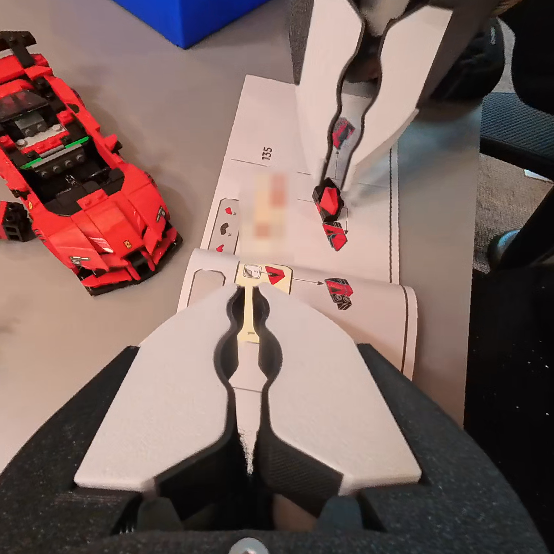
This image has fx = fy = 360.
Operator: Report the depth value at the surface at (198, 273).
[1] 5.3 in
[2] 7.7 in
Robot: 2
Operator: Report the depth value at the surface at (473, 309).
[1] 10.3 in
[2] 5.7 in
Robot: 1
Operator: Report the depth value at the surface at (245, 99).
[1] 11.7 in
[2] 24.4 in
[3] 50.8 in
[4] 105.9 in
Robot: 1
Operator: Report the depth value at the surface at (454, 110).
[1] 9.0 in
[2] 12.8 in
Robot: 2
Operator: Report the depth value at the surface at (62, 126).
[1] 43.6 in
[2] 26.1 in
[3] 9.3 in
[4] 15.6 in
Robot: 3
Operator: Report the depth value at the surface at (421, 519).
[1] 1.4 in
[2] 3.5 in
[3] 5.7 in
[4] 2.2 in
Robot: 4
